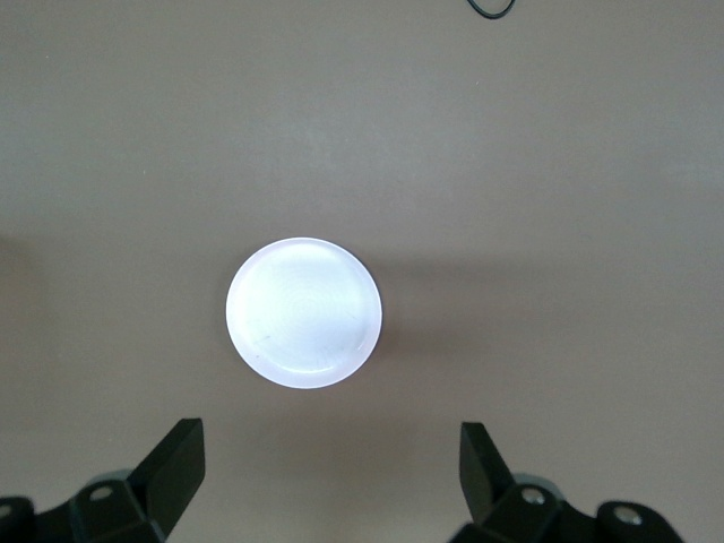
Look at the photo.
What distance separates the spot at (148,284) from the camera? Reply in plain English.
Close to 53.6 centimetres.
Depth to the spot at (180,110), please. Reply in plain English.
I'd say 50.5 centimetres.
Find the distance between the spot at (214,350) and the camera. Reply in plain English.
54.8 centimetres from the camera.
